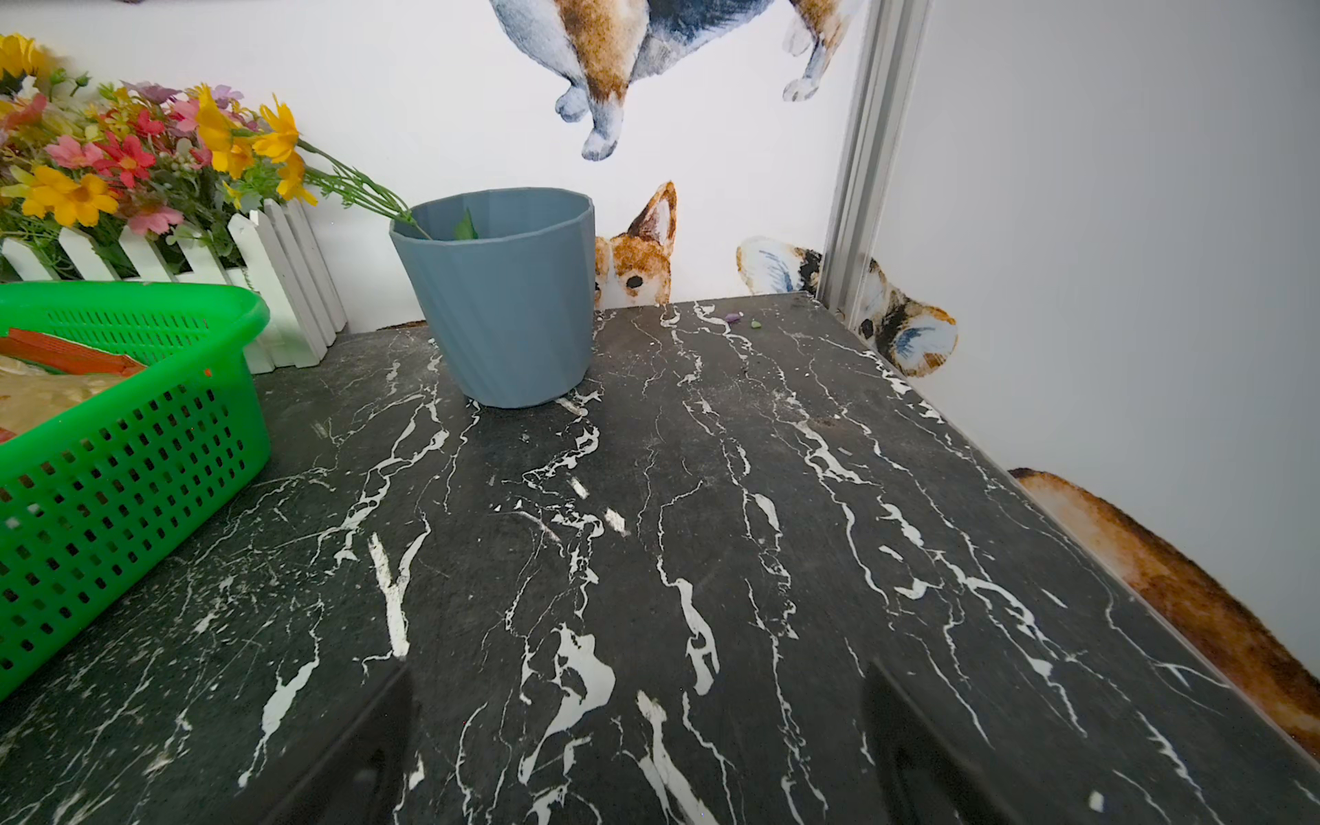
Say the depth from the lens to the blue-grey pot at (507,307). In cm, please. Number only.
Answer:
28.9
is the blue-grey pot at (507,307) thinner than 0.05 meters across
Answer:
no
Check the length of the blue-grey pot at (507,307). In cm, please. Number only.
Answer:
16.9
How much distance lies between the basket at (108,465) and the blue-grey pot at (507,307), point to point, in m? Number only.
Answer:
0.199
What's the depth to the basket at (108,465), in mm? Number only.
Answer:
214
